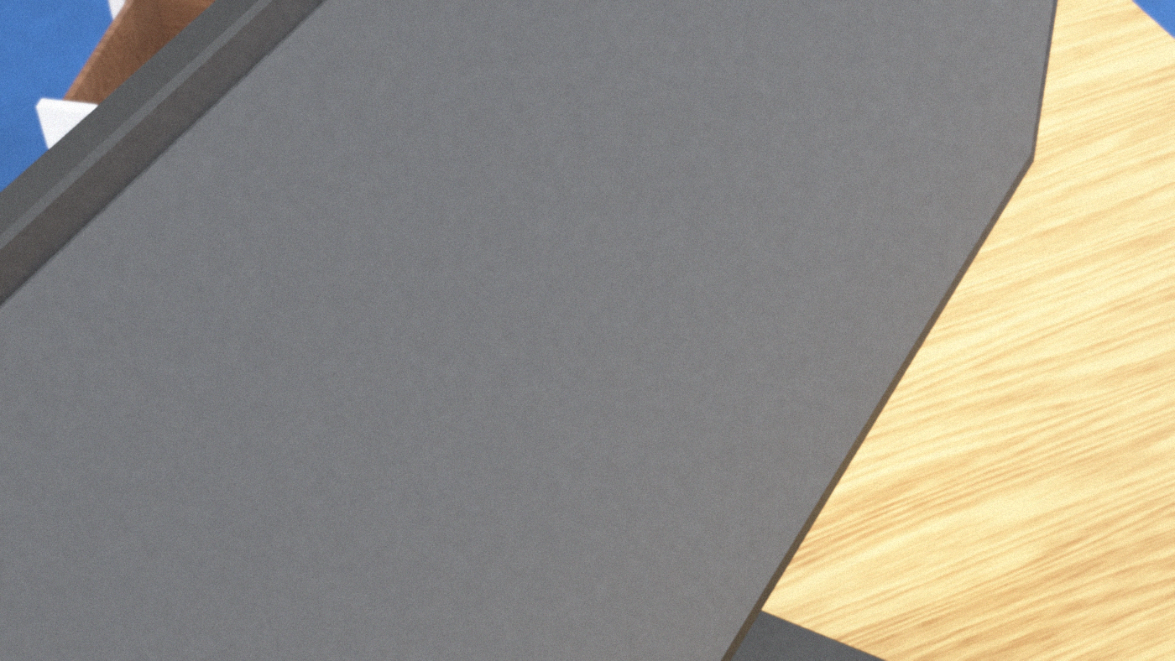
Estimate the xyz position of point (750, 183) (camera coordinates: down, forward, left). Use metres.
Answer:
(-0.039, 0.546, -0.043)

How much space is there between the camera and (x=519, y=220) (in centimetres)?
42.3

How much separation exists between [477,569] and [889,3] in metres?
0.23

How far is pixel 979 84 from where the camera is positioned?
0.73 meters

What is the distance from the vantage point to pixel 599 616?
1.803ft

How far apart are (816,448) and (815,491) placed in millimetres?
24

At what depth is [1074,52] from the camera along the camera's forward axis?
1.09 m

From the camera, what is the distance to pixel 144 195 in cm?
30.3

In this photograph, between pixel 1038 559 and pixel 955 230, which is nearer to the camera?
pixel 955 230

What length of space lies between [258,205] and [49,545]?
6.4 cm

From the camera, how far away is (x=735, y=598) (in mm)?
665

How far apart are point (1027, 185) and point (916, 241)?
1.008 feet

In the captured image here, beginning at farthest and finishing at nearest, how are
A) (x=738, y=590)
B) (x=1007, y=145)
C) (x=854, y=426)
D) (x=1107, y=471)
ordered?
(x=1107, y=471) > (x=1007, y=145) > (x=854, y=426) > (x=738, y=590)

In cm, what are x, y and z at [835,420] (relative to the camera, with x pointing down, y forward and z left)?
(3.1, 70.5, -8.5)

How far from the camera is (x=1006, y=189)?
0.83 meters

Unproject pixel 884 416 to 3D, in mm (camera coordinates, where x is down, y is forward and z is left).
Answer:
(38, 907, -131)

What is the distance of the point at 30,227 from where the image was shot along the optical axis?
0.28m

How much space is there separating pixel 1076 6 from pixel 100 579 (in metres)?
0.89

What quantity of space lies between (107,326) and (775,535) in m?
0.41

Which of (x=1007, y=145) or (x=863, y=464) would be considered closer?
(x=1007, y=145)

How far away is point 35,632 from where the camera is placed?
31.5cm

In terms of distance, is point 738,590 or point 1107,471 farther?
point 1107,471

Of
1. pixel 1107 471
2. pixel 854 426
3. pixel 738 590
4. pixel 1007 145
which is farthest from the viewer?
pixel 1107 471
